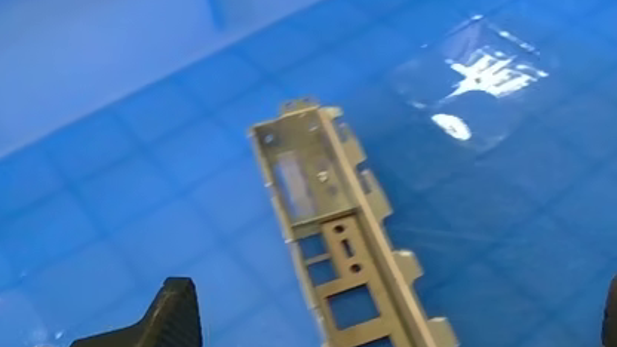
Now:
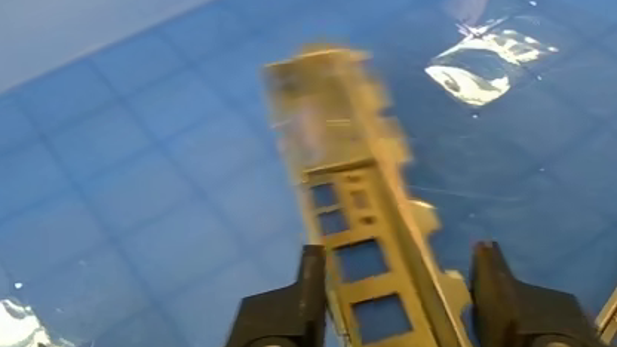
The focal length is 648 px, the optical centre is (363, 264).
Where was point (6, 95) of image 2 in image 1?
[30, 146]
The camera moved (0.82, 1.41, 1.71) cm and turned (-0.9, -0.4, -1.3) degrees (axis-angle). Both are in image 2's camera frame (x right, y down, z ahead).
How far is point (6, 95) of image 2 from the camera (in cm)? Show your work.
Same point in image 1: (30, 146)
Lens distortion: small
Corrected for the turn = (30, 146) rotated by (0.9, 0.4, 1.3) degrees = (38, 128)
Shift in y = 128 - 95 = 33 px
Pixels from centre = 128 - 264 = -136 px
Depth = (focal length × move down - pixels from centre × move ahead) / shift = (648 × 1.41 - (-136) × 1.71) / 33 = (913.68 - (-232.56)) / 33 = 1146.24 / 33 = 34.7 cm
